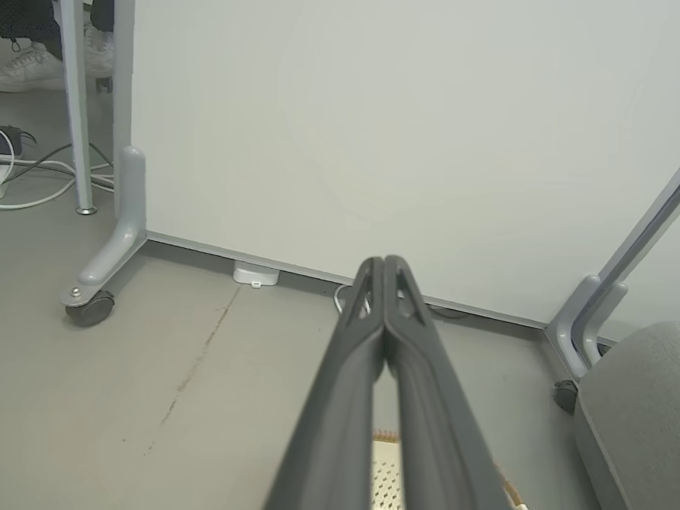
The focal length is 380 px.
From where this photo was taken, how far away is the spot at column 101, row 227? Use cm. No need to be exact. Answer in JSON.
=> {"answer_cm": 88}
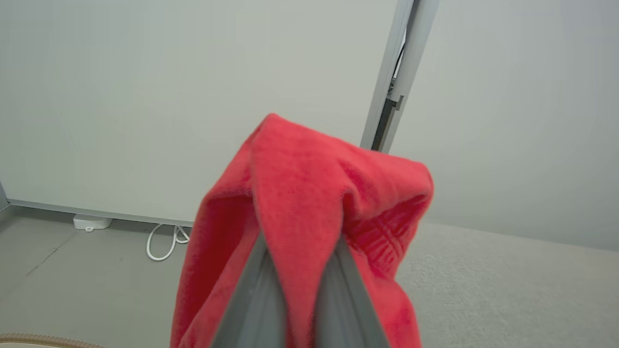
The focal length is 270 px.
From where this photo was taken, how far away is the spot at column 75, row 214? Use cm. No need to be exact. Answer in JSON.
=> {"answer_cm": 78}
